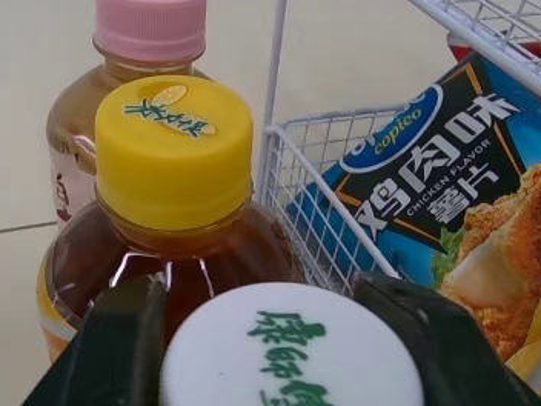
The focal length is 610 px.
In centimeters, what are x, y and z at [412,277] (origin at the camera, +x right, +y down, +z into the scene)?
(5.1, 2.7, 22.3)

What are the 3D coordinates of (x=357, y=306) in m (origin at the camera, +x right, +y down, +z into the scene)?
(0.011, 0.014, 0.081)

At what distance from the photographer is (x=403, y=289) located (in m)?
0.087

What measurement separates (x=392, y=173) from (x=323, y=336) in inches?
7.07

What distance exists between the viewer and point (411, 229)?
230mm

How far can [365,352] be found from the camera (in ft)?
0.241

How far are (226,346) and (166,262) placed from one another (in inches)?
1.74

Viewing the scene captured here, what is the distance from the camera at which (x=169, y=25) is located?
0.508ft

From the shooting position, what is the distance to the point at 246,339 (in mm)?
74

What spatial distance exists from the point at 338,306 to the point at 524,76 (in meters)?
0.094

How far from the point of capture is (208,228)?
111 mm

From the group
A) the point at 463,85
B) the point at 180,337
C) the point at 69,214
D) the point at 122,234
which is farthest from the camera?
the point at 463,85

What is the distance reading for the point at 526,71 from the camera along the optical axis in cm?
14.8

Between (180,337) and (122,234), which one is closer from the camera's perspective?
(180,337)

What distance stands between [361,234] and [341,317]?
0.163m

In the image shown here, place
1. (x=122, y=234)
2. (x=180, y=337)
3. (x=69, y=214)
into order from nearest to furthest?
(x=180, y=337) → (x=122, y=234) → (x=69, y=214)

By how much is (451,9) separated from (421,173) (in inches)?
2.98

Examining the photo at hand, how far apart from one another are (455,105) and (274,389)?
20.1cm

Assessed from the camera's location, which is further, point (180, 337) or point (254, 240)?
point (254, 240)

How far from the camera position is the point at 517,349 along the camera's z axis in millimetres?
196

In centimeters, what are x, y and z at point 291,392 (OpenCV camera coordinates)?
(0.2, 2.2, 6.8)

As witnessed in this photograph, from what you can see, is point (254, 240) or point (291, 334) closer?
point (291, 334)

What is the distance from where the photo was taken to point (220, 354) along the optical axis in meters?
0.072
